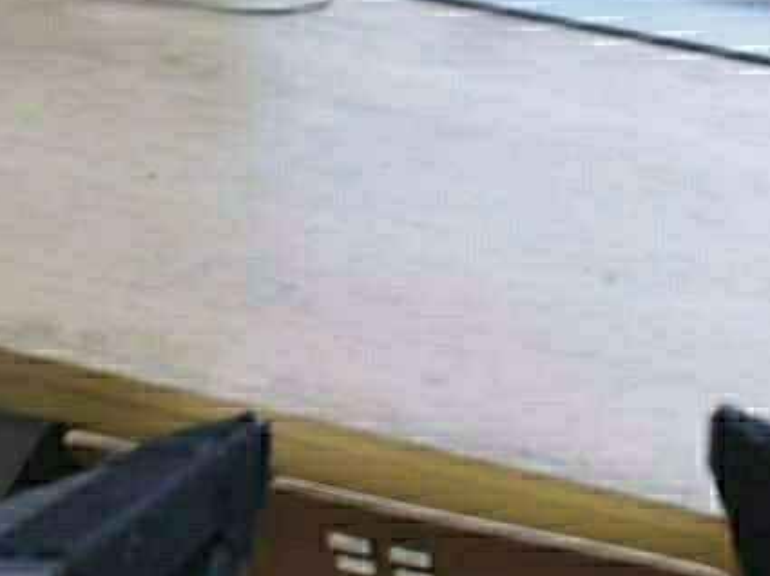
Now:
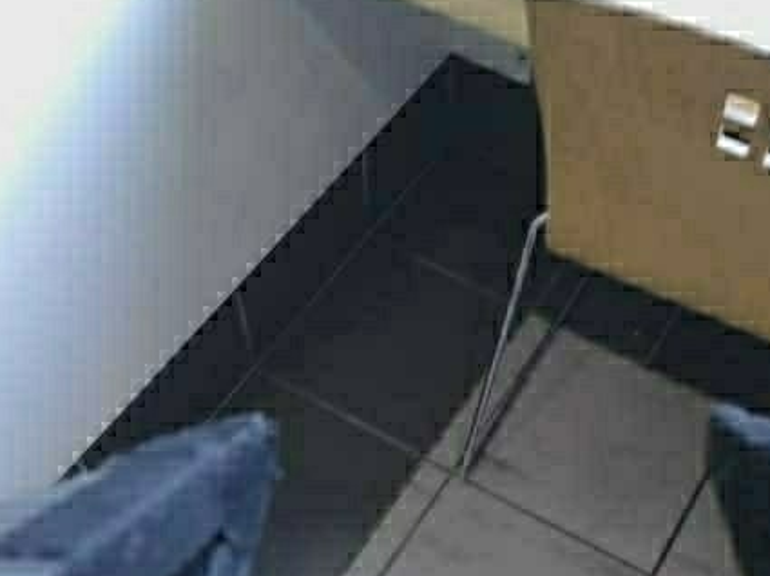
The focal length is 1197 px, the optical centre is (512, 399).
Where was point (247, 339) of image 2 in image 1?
out of view
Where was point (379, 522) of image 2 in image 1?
out of view
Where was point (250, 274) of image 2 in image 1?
out of view
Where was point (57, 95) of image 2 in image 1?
out of view
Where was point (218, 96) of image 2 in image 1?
out of view
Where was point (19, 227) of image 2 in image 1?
out of view
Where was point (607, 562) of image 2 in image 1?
out of view
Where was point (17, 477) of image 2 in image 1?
out of view
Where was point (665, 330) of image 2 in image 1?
out of view
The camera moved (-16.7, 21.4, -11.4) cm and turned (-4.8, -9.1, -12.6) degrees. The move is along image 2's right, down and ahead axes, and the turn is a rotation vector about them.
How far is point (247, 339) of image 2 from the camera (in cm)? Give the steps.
Match in image 1: out of view, so can't triangulate
Depth by eye ~ 146.1 cm
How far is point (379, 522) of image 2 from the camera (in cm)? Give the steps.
Match in image 1: out of view, so can't triangulate
Depth by eye ~ 141.6 cm
